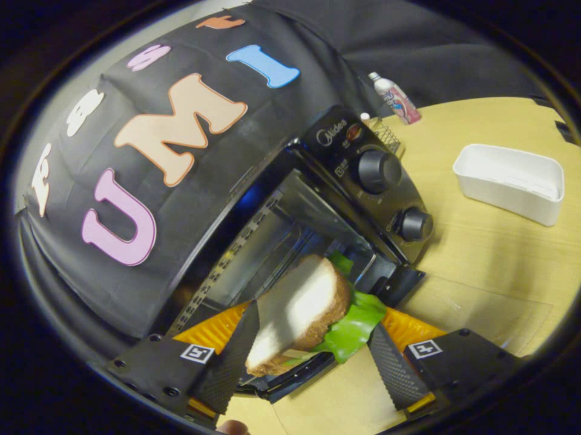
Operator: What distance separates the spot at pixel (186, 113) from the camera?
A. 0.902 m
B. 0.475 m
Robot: B
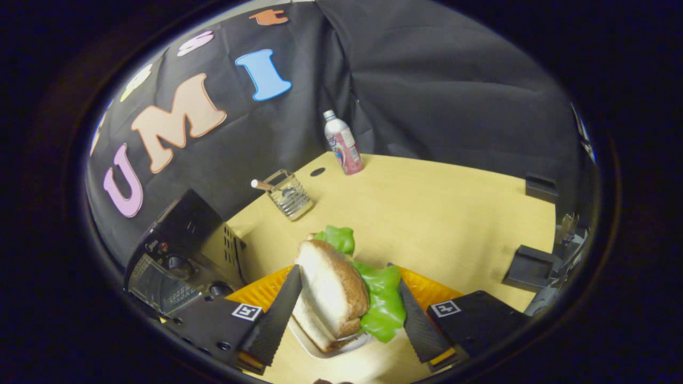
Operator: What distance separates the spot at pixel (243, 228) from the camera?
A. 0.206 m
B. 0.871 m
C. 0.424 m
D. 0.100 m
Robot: C
